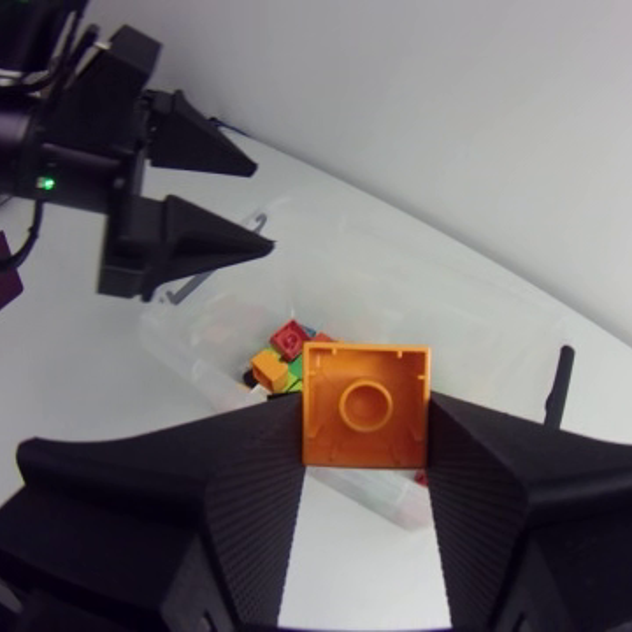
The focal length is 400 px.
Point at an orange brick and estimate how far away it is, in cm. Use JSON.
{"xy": [364, 404], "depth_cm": 10.4}
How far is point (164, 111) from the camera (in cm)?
21.2
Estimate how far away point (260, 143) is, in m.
0.80
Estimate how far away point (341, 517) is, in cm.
32.9
